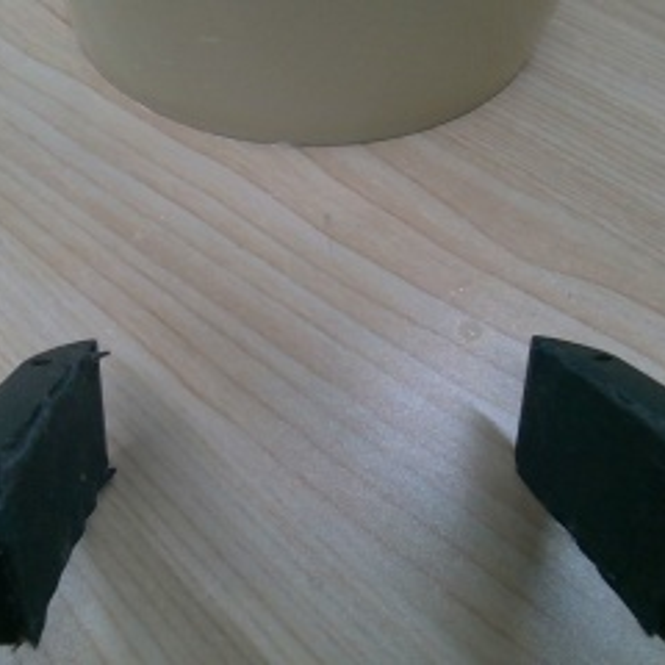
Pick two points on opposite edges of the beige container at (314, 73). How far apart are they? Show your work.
Physical size ~ 10.1 cm
Edges: (103, 72), (516, 72)
Size in pixels = 516 - 103 = 413 px
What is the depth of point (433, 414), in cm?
10.9
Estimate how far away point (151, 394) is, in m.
0.111
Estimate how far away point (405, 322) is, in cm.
11.8
